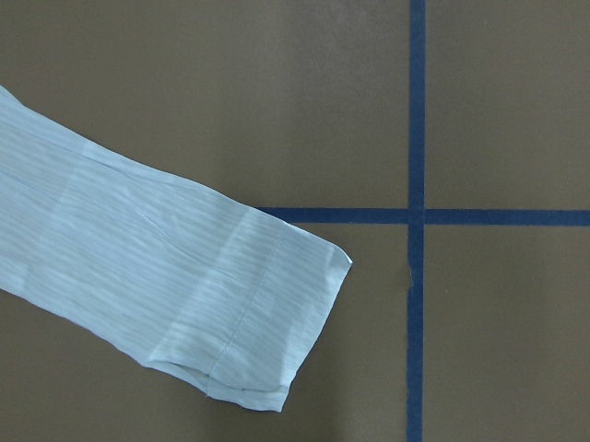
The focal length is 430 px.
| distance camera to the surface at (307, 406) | 27.4 cm |
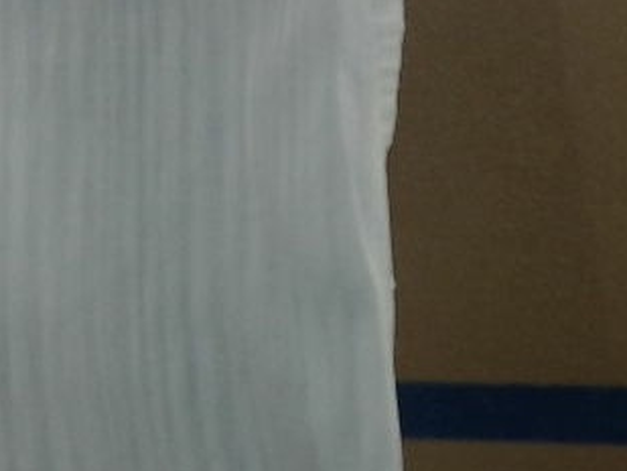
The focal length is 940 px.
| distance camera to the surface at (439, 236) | 16.1 cm |
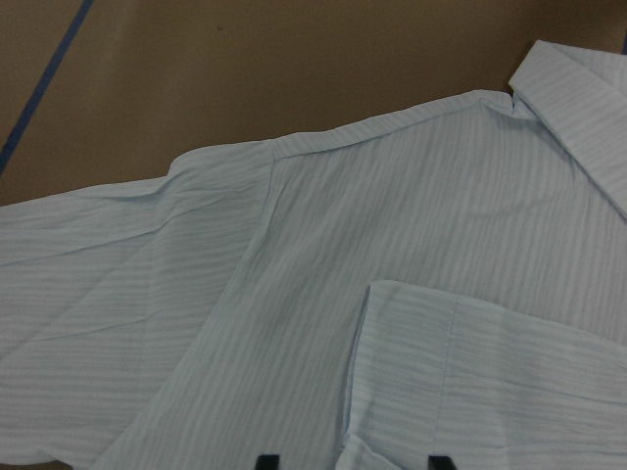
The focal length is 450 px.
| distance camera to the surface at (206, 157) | 30.1 cm |
